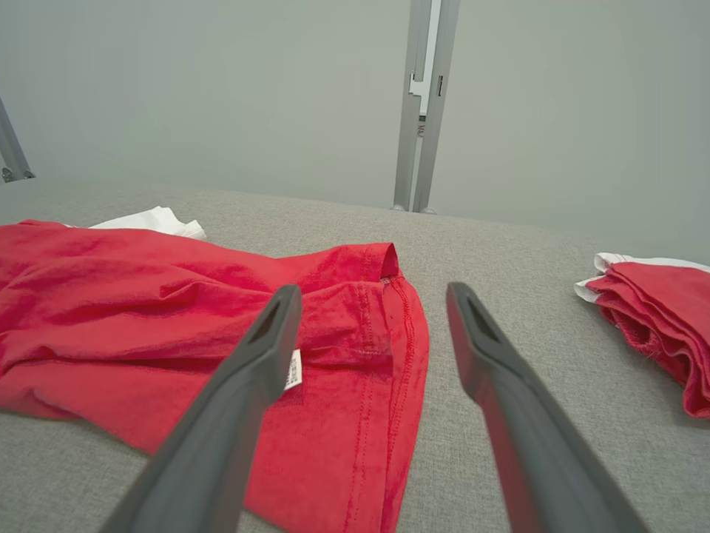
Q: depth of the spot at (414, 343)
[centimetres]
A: 26
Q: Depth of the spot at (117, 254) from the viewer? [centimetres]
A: 29
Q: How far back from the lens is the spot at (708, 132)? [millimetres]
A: 621
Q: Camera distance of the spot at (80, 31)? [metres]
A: 0.74
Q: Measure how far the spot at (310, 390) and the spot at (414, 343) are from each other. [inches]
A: 3
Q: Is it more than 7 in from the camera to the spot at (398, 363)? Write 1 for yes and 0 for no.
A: 1
